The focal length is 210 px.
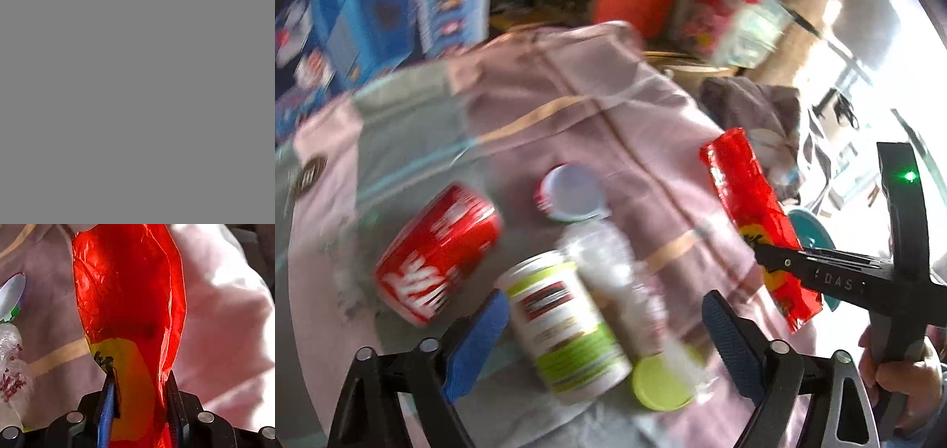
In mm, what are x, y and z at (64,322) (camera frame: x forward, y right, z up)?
(198, -71, 12)

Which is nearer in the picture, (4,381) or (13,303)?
(4,381)

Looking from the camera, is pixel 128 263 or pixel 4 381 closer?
pixel 128 263

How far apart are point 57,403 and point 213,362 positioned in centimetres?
13.5

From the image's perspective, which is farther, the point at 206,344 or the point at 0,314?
the point at 0,314

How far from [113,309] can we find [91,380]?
0.072m

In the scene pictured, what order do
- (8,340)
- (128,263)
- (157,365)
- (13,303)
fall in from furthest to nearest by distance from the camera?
(13,303)
(8,340)
(128,263)
(157,365)

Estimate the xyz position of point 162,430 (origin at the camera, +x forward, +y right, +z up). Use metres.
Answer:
(0.100, 0.013, -0.048)

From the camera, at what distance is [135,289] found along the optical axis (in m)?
0.129

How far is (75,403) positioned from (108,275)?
4.25 inches

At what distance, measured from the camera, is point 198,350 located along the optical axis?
6.23 inches

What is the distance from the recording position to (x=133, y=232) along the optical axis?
128mm

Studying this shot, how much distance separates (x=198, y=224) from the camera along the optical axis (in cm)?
16.9

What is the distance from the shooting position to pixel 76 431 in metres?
0.073

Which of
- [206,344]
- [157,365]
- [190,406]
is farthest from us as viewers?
[206,344]

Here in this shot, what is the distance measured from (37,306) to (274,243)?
12.71 inches

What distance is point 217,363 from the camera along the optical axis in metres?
0.146

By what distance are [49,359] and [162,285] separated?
0.430 ft

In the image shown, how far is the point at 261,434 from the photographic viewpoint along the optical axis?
2.59 inches

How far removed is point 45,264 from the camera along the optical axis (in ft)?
0.761

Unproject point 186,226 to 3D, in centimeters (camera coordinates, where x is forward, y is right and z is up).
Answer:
(16.8, 4.3, 9.6)

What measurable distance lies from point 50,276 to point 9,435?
0.196 metres
